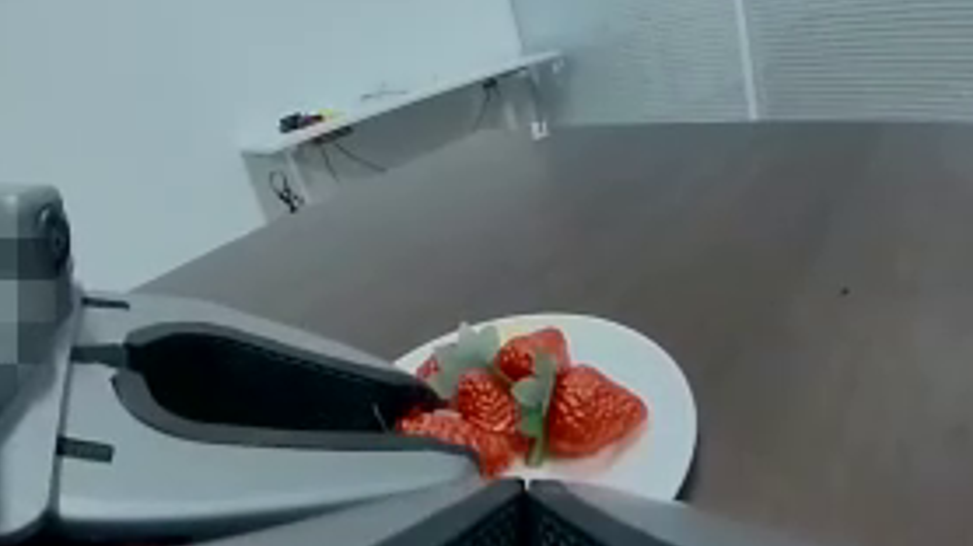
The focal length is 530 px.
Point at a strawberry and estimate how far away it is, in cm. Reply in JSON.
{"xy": [593, 411], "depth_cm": 17.4}
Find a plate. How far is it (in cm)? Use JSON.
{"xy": [649, 463], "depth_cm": 16.8}
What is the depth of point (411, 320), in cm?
32.4
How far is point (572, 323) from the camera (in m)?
0.252
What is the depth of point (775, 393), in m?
0.197
